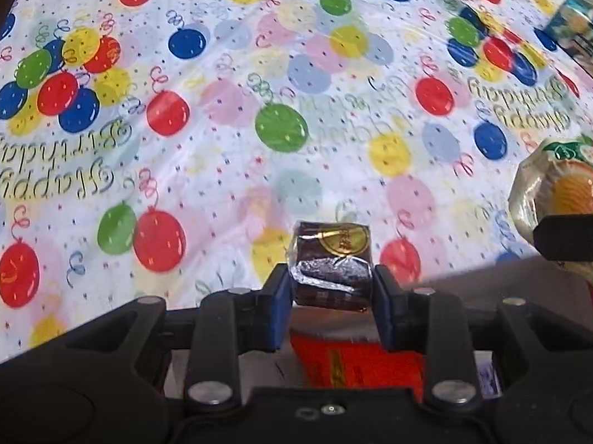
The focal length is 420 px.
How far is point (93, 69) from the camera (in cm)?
34.7
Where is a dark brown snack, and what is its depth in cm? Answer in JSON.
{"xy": [328, 264], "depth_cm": 14.8}
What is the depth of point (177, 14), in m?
0.400
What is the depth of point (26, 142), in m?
0.297
